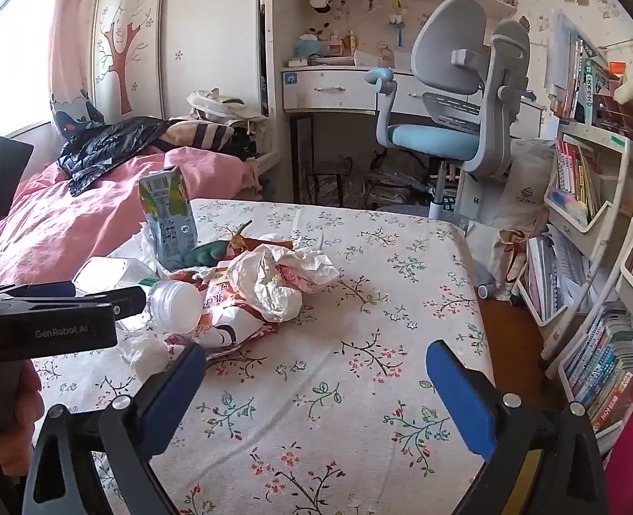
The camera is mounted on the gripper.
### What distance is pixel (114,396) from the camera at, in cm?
15.1 centimeters

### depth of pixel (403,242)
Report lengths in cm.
34.9 centimeters

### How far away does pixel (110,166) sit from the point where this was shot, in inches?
21.8 inches

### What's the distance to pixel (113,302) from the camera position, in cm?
11.6 centimeters

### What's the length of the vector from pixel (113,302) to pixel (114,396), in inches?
4.2 inches

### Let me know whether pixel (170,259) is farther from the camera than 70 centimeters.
no

